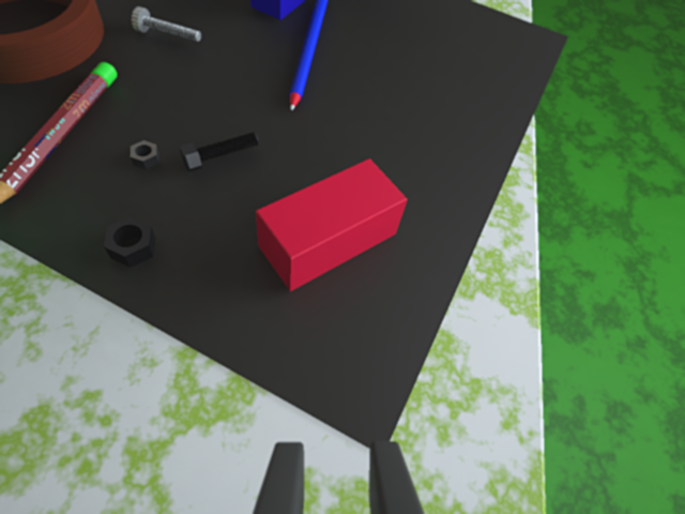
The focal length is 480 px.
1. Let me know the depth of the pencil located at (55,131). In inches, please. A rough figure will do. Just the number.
10
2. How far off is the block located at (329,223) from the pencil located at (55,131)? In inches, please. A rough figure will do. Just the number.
6
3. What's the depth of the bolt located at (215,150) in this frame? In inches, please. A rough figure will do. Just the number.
10
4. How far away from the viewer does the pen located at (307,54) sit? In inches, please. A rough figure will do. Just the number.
12
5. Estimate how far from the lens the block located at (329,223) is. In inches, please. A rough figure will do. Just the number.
8
